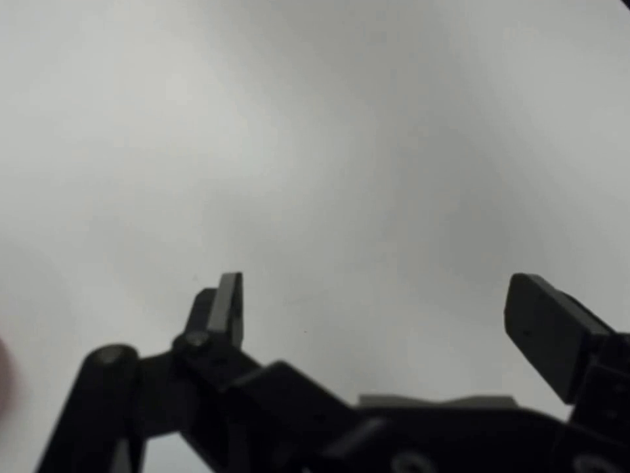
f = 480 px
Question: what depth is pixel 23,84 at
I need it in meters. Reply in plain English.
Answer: Pixel 23,84 lies at roughly 0.349 m from the camera.

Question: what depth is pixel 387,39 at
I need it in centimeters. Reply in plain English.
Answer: Looking through the camera, pixel 387,39 is about 36.1 cm away.

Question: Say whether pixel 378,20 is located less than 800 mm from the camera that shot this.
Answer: yes

